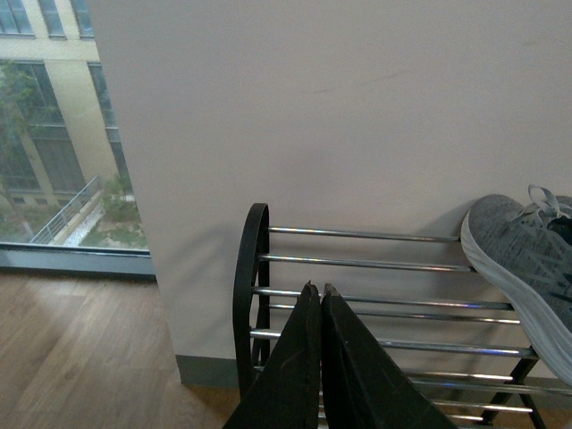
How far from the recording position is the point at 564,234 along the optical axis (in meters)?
0.33

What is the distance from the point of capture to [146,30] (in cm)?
39.1

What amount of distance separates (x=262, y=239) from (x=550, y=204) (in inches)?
12.11

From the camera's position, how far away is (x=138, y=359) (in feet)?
3.04

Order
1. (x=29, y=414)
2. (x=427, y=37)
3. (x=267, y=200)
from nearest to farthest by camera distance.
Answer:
(x=427, y=37), (x=267, y=200), (x=29, y=414)

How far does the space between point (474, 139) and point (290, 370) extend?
45.1cm

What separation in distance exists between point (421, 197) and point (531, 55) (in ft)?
0.64

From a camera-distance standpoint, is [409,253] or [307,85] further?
[409,253]

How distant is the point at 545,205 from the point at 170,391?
839 millimetres

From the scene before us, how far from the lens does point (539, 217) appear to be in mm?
366

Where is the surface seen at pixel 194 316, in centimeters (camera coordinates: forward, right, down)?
(65.9, -16.8, 18.0)

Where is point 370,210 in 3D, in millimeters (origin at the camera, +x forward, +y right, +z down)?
(498, 119, -13)

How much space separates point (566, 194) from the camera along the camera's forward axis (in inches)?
18.26

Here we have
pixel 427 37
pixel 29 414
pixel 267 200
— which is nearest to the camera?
pixel 427 37

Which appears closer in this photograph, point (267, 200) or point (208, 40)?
point (208, 40)

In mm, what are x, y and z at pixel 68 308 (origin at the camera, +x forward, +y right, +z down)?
(1088, -667, 274)

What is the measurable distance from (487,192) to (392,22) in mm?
250

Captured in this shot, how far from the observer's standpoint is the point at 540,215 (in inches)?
14.56

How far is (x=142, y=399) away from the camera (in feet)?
2.71

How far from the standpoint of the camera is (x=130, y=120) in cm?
45.5

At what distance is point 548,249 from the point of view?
341 millimetres

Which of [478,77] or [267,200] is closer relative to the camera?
[478,77]

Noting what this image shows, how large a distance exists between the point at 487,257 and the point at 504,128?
0.16 meters
